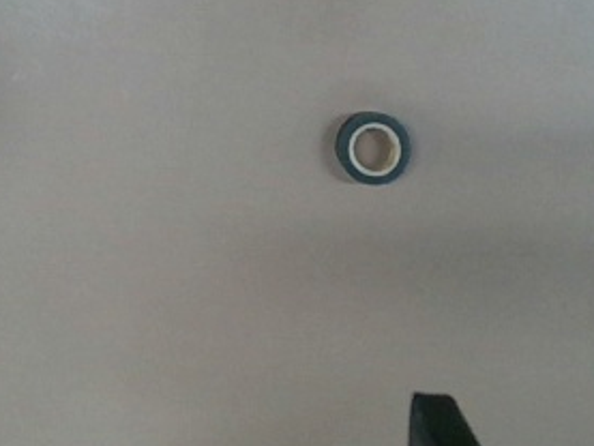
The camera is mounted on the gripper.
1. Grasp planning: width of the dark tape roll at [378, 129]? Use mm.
56mm
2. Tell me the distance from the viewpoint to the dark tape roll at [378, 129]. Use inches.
Approximately 24.2in.
